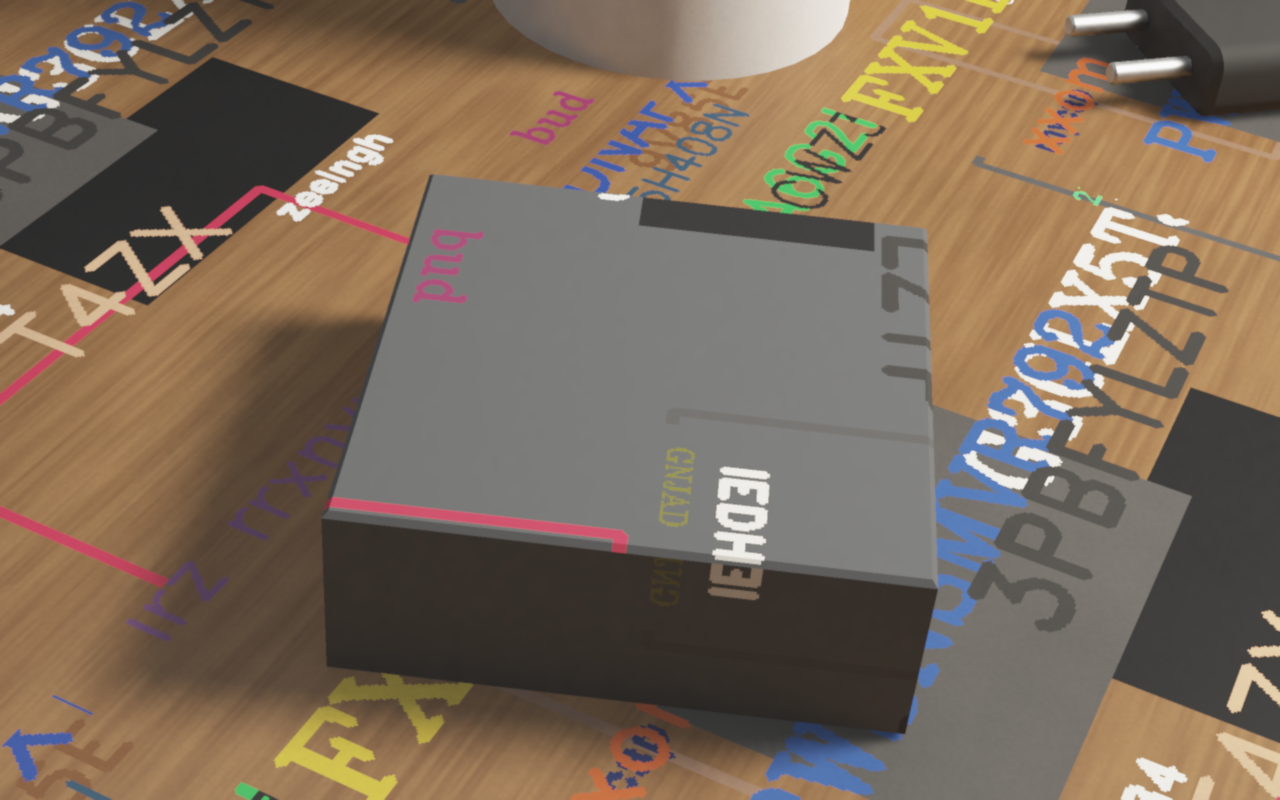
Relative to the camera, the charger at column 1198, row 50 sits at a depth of 40.2 cm.
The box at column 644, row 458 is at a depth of 27.1 cm.
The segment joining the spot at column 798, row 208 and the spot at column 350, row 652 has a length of 13.7 cm.
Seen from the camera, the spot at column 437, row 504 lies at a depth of 26.2 cm.
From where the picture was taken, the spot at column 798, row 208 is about 37.2 cm away.
